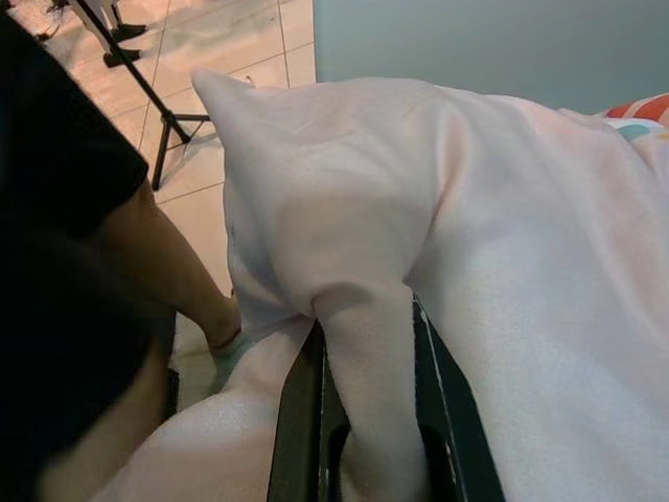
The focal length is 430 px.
What depth would a depth sensor at the camera report for the surface at x=581, y=232? Roughly is fine. Approx. 13 centimetres
what is distance between the surface at x=581, y=232 and the surface at x=618, y=370
Roughly is fine. Approx. 5 centimetres
Depth reading at the surface at x=433, y=386? Roughly is fine. Approx. 7 centimetres
how far between the surface at x=433, y=386 and the surface at x=595, y=185
Roughly is fine. Approx. 11 centimetres
Estimate the depth separation of the surface at x=595, y=185 relative to the surface at x=384, y=441. Roughly is fine. Approx. 8 centimetres
what depth is the surface at x=618, y=370 at
Roughly is fine. Approx. 10 centimetres
